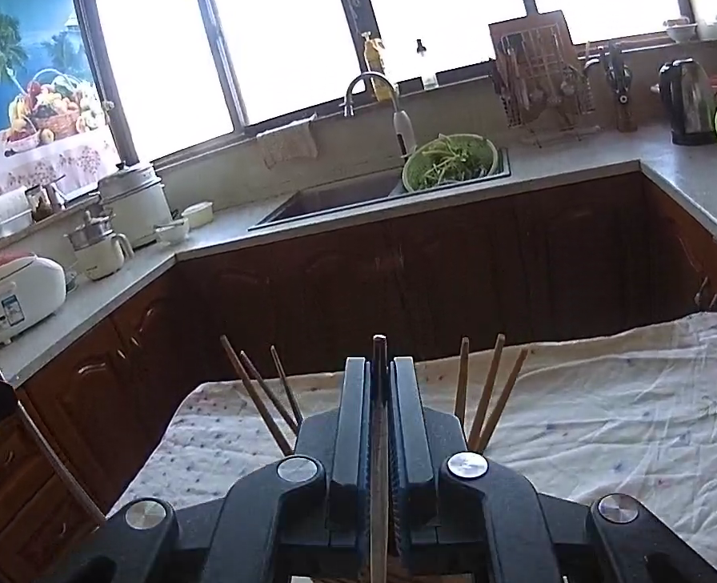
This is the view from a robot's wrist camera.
### whether pixel (238, 136) is farther from the viewer than pixel (266, 303)
Options: No | Yes
Yes

### whether pixel (430, 391) is farther from the viewer than pixel (549, 129)
Options: No | Yes
No

### whether pixel (541, 377) is farther from the viewer than pixel (694, 231)
Options: Yes | No
No

### What's the depth to pixel (193, 160)?
Options: 3.10 m | 2.02 m
2.02 m

### How far is pixel (694, 231) from pixel (193, 160)?
Options: 1.90 m | 0.96 m | 2.68 m | 1.35 m
1.90 m

### How far is pixel (541, 377) located from pixel (430, 391)?
Options: 0.13 m | 0.20 m
0.13 m

